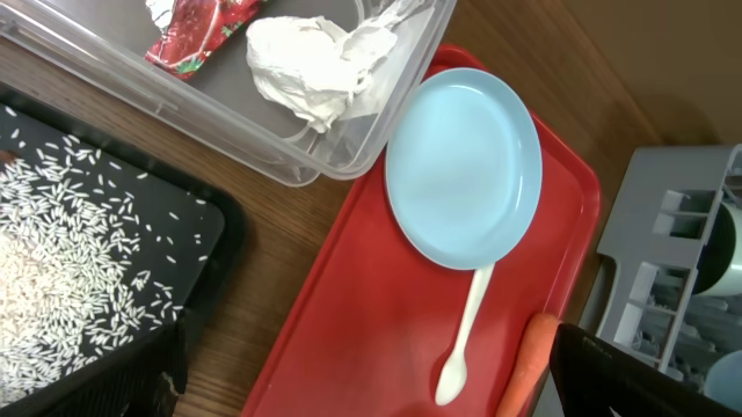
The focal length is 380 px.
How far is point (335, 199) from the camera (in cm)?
31.2
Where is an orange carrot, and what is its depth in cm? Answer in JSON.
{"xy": [531, 360], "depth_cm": 39.6}
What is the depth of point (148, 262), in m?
0.251
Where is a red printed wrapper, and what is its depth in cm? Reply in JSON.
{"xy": [206, 19], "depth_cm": 24.5}
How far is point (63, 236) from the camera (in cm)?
23.1
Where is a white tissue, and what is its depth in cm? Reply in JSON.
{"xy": [313, 61], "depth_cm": 24.0}
